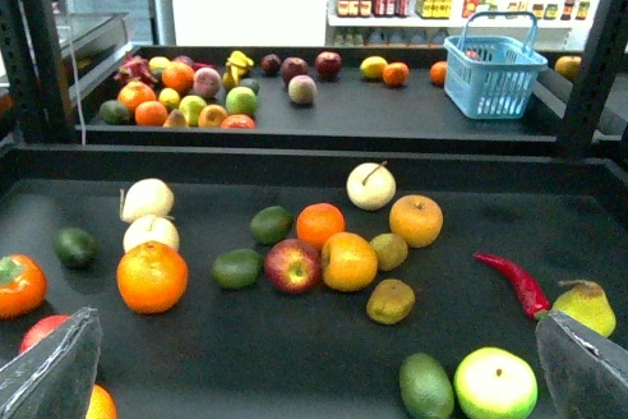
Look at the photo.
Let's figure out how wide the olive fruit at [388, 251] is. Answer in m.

Best guess: 0.052 metres.

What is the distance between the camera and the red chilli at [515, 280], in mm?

The depth is 747 millimetres.

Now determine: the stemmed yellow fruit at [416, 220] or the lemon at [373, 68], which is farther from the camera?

I'd go with the lemon.

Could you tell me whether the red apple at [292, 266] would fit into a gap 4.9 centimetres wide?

No

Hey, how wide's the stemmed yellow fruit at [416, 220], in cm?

8.6 centimetres wide.

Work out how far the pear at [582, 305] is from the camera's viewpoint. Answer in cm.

64.3 centimetres, roughly.

